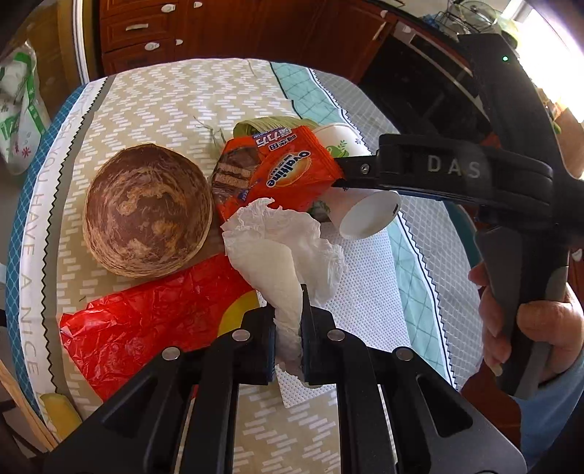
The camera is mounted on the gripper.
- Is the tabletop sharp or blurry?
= Mostly sharp
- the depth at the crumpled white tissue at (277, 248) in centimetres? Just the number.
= 10.7
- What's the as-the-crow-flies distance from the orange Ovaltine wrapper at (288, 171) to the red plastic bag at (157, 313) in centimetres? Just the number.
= 12.5
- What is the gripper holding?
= It is holding a crumpled white tissue.
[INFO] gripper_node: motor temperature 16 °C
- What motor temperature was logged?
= 16 °C
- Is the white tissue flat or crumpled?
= Crumpled
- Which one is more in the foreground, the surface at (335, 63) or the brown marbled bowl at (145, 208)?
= brown marbled bowl at (145, 208)
